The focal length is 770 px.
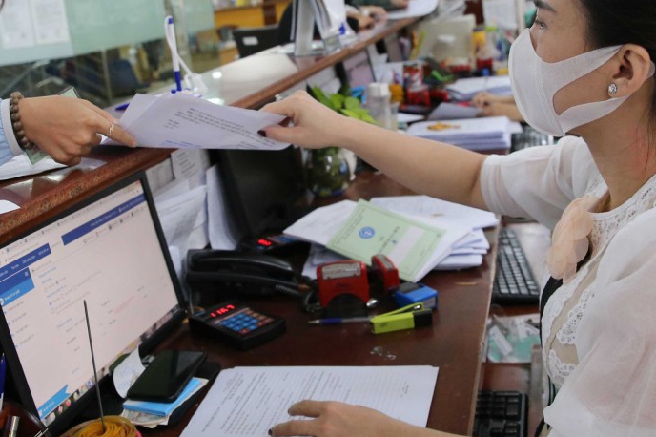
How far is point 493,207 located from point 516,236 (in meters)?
0.63

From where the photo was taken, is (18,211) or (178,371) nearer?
(18,211)

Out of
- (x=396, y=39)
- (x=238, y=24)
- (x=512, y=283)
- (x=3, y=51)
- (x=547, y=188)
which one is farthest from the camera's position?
(x=238, y=24)

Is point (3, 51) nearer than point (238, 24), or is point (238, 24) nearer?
point (3, 51)

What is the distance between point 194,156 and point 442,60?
2712 mm

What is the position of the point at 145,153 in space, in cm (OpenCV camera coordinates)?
(-30, -11, 124)

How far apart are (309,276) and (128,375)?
1.56 ft

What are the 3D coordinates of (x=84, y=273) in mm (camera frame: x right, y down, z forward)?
(-375, 84, 1184)

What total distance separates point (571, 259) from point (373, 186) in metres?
1.16

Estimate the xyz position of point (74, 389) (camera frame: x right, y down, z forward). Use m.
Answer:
(-0.37, 0.25, 1.14)

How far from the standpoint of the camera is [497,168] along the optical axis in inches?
58.0

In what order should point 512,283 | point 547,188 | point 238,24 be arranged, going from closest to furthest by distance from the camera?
point 547,188 < point 512,283 < point 238,24

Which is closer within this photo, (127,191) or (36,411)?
(36,411)

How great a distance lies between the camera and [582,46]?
1035mm

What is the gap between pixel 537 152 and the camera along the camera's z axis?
148 centimetres

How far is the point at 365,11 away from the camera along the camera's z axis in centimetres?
436

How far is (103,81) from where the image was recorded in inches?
216

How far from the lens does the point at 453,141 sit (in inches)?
96.3

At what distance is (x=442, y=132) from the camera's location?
8.15 feet

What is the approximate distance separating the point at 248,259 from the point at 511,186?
515 millimetres

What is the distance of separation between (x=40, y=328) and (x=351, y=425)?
17.6 inches

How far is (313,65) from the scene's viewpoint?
218 cm

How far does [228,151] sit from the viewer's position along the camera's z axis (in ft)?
5.64
